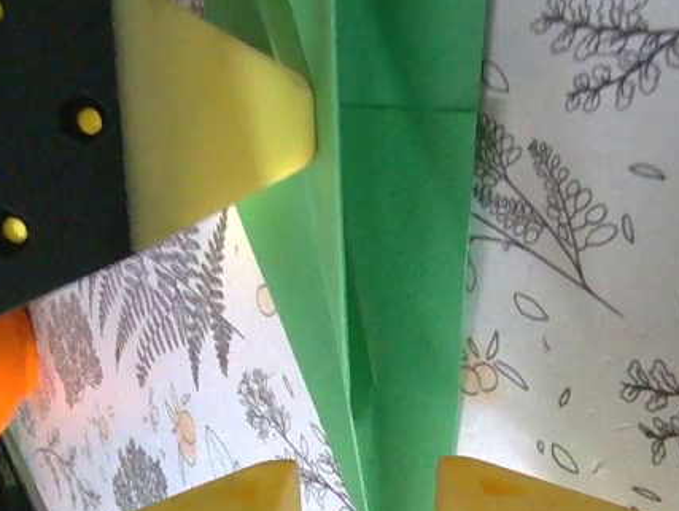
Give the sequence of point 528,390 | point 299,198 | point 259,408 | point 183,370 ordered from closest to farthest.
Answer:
point 528,390, point 299,198, point 259,408, point 183,370

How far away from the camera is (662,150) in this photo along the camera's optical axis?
79mm

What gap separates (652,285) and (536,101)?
0.032 m

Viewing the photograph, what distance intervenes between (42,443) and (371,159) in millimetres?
309

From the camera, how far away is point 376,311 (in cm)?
11.8

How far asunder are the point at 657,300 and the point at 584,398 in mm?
19

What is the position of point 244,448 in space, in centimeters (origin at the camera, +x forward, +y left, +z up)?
(17.1, 2.6, -5.3)

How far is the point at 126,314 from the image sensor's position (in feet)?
0.752

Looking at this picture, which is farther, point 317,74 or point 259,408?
point 259,408

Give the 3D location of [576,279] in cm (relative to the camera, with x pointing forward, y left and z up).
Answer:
(9.0, -3.5, -0.4)

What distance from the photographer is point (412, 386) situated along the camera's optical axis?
11.5 cm

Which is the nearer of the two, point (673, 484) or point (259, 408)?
point (673, 484)

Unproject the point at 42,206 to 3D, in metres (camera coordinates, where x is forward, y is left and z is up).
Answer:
(0.079, 0.037, 0.006)

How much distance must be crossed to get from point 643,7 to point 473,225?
4.1cm

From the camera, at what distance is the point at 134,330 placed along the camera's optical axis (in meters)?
0.225

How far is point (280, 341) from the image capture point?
0.501 feet

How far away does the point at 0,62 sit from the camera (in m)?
0.075

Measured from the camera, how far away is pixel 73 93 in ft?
0.258

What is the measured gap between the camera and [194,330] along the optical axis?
188mm

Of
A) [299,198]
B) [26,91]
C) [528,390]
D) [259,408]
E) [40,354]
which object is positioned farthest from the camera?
[40,354]

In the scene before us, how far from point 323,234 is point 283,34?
4.2 centimetres

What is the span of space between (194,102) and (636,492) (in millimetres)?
82

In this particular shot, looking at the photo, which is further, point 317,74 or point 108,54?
point 317,74
